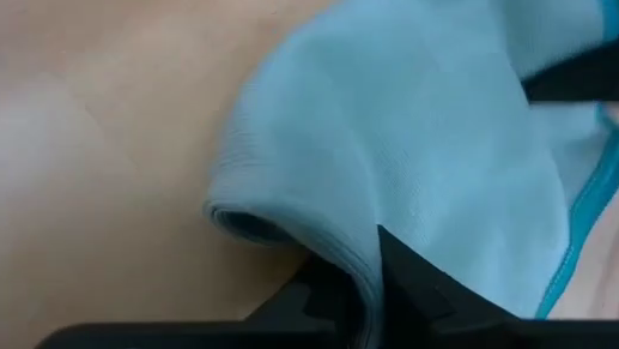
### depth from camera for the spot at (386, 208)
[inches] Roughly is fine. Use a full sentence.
The photo places the spot at (386, 208) at a depth of 5 inches.

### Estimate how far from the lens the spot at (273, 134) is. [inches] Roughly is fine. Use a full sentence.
The spot at (273, 134) has a depth from the camera of 4 inches.

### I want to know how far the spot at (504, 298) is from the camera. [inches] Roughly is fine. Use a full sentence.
Looking through the camera, the spot at (504, 298) is about 6 inches away.

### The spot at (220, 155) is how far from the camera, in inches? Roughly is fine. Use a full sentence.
From the viewpoint of this photo, the spot at (220, 155) is 4 inches away.

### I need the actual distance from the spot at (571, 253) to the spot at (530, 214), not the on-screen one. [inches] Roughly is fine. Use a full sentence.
The estimated distance from the spot at (530, 214) to the spot at (571, 253) is 2 inches.

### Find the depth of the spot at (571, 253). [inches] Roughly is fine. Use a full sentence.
In camera coordinates, the spot at (571, 253) has a depth of 7 inches.

